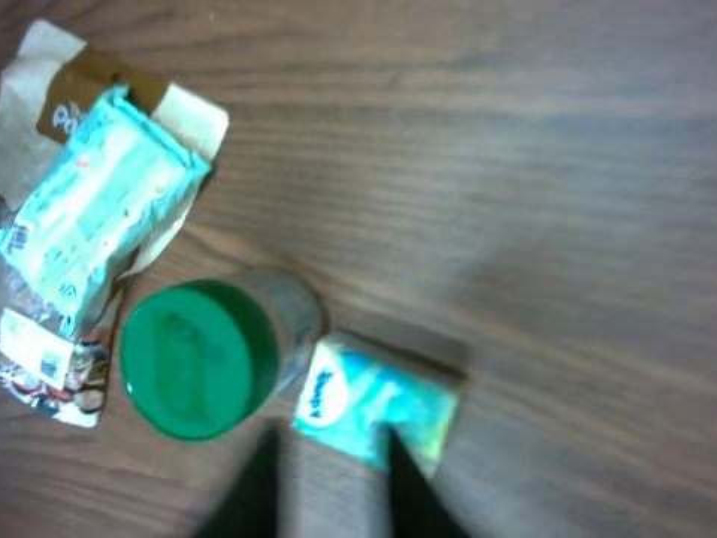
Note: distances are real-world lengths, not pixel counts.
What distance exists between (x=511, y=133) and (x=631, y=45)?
0.060 meters

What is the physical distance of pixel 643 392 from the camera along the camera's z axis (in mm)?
225

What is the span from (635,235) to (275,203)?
179 millimetres

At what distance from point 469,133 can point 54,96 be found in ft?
0.805

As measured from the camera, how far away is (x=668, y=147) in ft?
0.696

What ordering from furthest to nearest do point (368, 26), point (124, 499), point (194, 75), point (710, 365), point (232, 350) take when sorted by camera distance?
1. point (124, 499)
2. point (194, 75)
3. point (368, 26)
4. point (710, 365)
5. point (232, 350)

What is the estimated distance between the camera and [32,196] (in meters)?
0.259

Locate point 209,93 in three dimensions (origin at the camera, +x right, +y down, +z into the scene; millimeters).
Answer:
(-85, -100, 274)

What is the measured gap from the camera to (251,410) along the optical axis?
0.201 m

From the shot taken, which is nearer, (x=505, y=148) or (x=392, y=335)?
(x=505, y=148)

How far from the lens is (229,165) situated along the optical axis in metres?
0.275

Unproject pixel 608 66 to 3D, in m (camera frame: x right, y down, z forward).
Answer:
(0.111, -0.090, 0.216)

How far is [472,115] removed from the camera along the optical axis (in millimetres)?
234

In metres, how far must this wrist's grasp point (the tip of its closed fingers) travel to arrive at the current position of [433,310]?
0.160

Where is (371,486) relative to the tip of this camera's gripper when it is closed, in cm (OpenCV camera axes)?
(0.9, 8.7, 17.5)

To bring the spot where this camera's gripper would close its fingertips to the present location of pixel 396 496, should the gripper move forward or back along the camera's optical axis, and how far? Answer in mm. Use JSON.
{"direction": "back", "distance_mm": 28}

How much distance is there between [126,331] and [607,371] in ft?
0.716

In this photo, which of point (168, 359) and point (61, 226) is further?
point (61, 226)

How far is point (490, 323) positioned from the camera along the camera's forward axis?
0.242m

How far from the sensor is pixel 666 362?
221 millimetres

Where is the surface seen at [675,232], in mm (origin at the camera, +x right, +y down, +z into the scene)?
(140, -16, 215)

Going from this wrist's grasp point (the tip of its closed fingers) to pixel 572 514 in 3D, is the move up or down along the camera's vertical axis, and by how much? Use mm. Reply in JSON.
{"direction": "down", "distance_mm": 87}

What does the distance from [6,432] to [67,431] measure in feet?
0.202

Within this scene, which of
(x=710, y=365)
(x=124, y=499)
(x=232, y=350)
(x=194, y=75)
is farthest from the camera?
(x=124, y=499)

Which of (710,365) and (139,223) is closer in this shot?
(710,365)

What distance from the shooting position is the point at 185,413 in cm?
20.1

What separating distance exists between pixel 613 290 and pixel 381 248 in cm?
11.1
